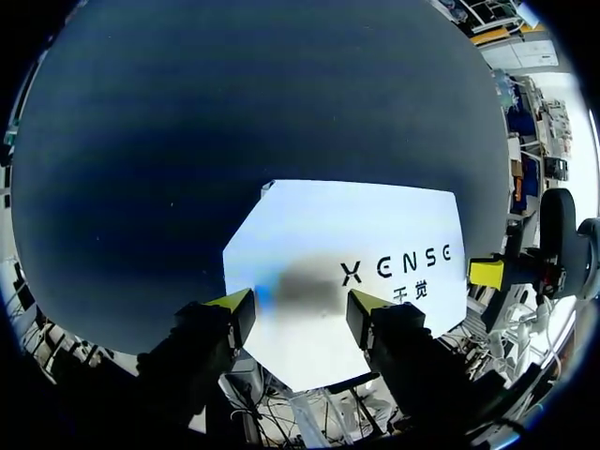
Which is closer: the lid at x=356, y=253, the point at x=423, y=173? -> lid at x=356, y=253
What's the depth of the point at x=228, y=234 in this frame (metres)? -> 0.153
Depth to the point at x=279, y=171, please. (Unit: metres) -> 0.155
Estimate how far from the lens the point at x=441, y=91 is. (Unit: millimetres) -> 193
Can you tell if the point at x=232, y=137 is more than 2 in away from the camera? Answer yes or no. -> yes
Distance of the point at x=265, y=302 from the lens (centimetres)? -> 10.7
